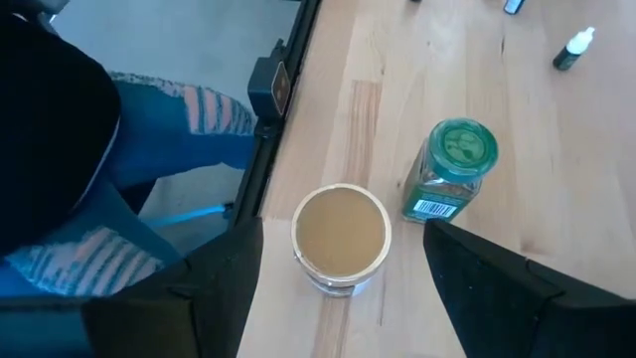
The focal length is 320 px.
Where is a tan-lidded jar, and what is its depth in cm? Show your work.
Position in the image: (341, 223)
Opposite edges: (309, 275), (371, 194)
Size in the image = sqrt((371 - 309)^2 + (275 - 194)^2) = 102 px
Physical size ≈ 5.9 cm
Depth = focal length * physical size / size in the image = 320 * 5.9 / 102 = 18.5 cm
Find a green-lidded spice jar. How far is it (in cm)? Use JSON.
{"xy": [455, 159], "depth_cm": 20.5}
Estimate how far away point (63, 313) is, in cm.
3.4
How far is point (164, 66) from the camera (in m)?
1.540
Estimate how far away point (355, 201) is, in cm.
19.4
